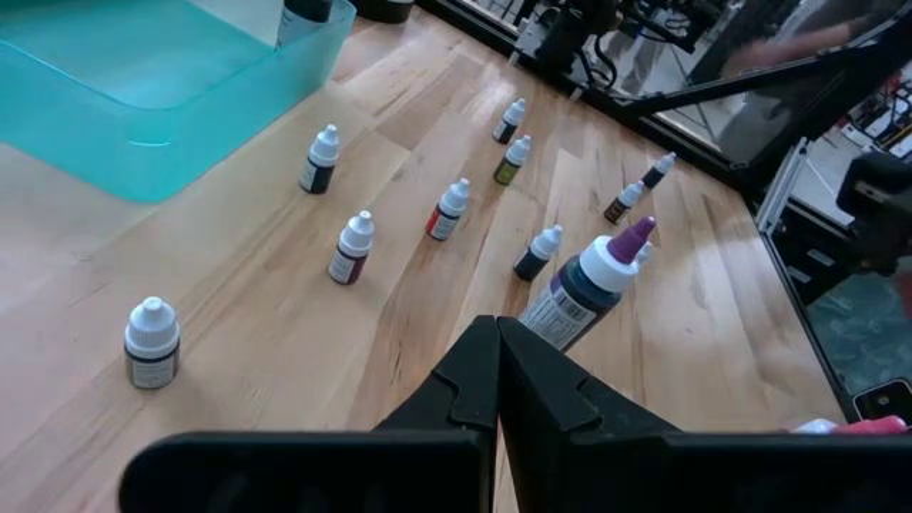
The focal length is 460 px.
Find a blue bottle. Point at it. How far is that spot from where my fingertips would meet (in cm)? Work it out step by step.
Where the fingertips would meet: at (502, 342), depth ≈ 11.0 cm
Blue bottle: at (577, 298), depth ≈ 23.6 cm
Ahead = object depth - fingertip depth = 23.6 - 11.0 = 12.6 cm
Right of the fingertips ≈ 5.0 cm
Down from the fingertips ≈ 0.0 cm
Distance = √(ahead² + right² + down²) = √(12.6² + 5.0² + 0.0²) = 13.6 cm
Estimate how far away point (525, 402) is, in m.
0.076
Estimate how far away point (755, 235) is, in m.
0.616
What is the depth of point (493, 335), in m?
0.092
